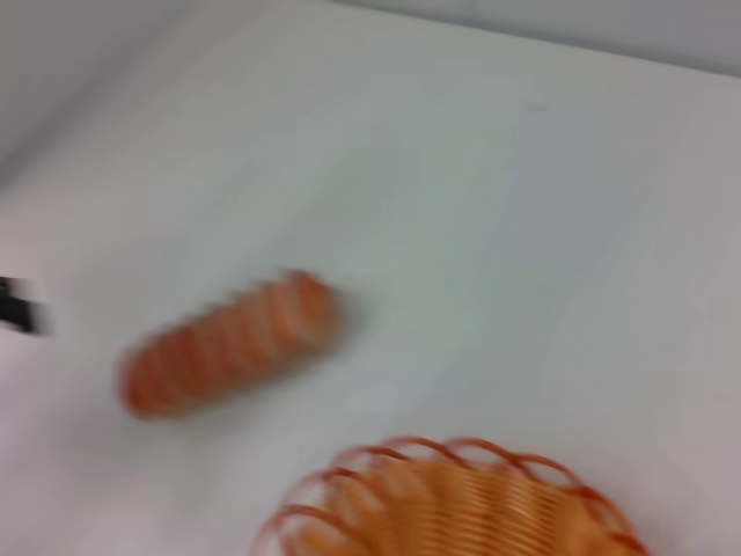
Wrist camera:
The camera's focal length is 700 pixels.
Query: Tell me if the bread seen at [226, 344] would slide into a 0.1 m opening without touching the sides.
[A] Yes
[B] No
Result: A
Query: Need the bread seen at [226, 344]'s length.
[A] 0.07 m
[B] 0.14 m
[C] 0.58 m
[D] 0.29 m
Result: B
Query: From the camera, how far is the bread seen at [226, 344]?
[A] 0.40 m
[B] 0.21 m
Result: A
